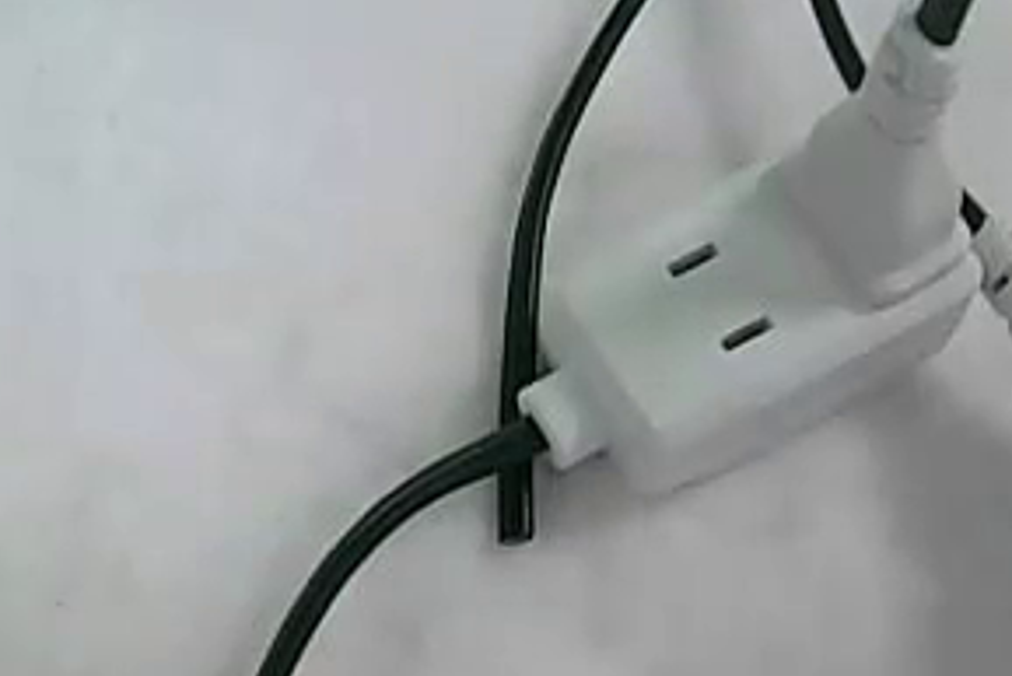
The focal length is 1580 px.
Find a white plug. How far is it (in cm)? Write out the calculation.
Pixel: (810, 278)
Edge pixels: (556, 462), (948, 162)
Apparent span = √((948 − 556)² + (462 − 162)²) = 494 px
Physical span ≈ 5.5 cm
Depth = focal length × physical span / apparent span = 1580 × 5.5 / 494 = 17.6 cm
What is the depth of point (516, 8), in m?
0.228
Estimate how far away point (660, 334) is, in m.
0.190
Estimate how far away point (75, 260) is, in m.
0.220
